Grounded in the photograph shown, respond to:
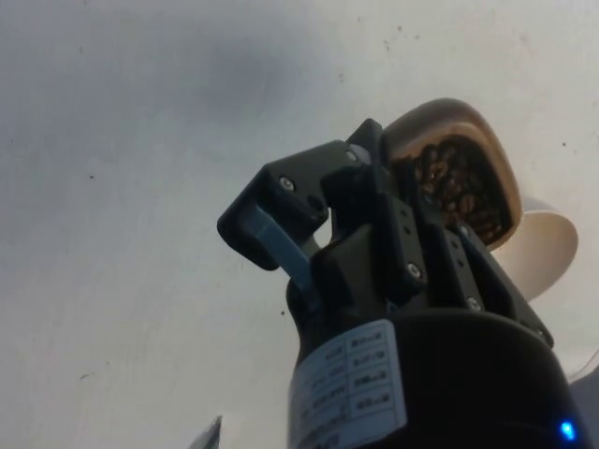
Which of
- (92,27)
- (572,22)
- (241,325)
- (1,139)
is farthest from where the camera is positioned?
(241,325)

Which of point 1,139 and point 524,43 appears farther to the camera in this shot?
point 524,43

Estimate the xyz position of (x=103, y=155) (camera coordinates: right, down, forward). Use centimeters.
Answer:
(-13.5, -5.4, 39.0)

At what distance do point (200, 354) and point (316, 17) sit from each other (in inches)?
13.07

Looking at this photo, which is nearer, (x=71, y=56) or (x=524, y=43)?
(x=71, y=56)

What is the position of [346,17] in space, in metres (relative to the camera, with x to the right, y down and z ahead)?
(0.028, -0.138, 0.364)

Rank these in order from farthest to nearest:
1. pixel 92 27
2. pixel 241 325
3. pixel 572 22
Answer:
pixel 241 325
pixel 572 22
pixel 92 27

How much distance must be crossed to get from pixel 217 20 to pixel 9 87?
0.132 meters

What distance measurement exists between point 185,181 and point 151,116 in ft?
0.186

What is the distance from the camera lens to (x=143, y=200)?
421 mm

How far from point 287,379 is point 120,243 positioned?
250 millimetres

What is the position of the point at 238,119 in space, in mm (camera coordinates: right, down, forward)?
(-44, -80, 394)

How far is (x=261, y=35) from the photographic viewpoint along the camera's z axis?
360 millimetres

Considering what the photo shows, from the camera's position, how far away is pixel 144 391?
56.3cm

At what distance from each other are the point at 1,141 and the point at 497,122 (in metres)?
0.353

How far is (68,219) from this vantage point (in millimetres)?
417

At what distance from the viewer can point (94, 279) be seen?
458mm

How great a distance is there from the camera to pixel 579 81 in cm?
43.5

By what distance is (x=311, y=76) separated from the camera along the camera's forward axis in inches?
15.16

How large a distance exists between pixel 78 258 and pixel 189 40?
19.4 cm

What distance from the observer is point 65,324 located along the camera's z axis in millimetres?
483

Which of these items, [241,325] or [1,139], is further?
[241,325]

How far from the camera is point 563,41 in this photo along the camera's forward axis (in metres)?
0.410
